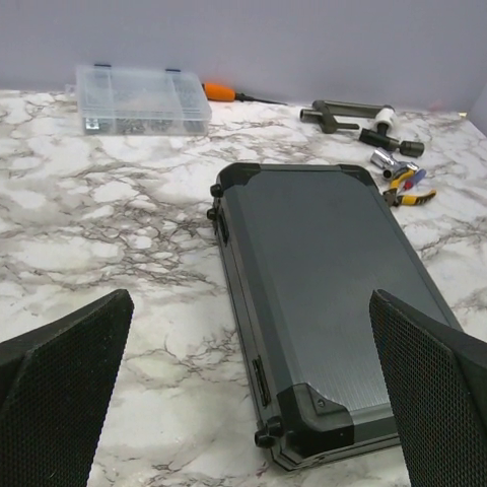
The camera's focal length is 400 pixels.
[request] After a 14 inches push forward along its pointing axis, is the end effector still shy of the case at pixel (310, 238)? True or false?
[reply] false
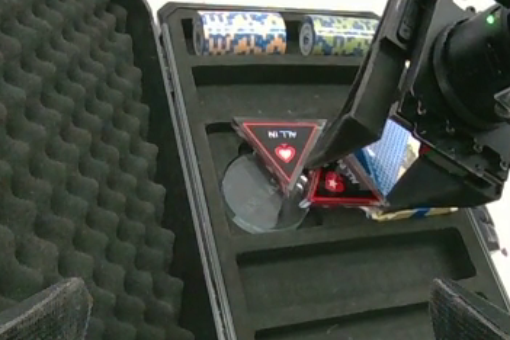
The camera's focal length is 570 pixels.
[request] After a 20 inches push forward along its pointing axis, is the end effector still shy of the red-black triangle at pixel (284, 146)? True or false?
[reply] false
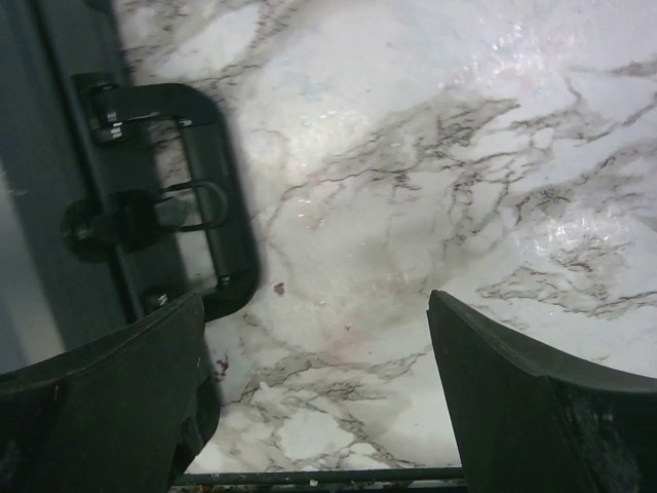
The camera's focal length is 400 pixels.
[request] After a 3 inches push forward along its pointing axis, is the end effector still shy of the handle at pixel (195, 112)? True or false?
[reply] true
